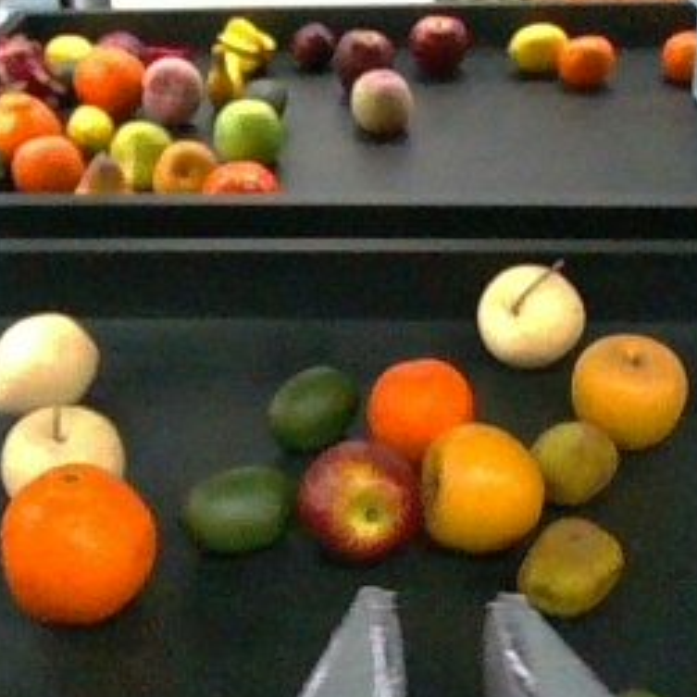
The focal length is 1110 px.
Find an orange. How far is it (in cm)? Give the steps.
Position in the image: (79, 537)
Endpoints: (79, 465), (79, 623)
Size in pixels = 623 - 465 = 158 px
Actual size ≈ 9.8 cm
Distance from the camera = focal length * actual size / size in pixels = 1110 * 9.8 / 158 = 68.8 cm
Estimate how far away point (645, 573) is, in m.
0.740
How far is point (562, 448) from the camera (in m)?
0.789
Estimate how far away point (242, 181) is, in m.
1.246
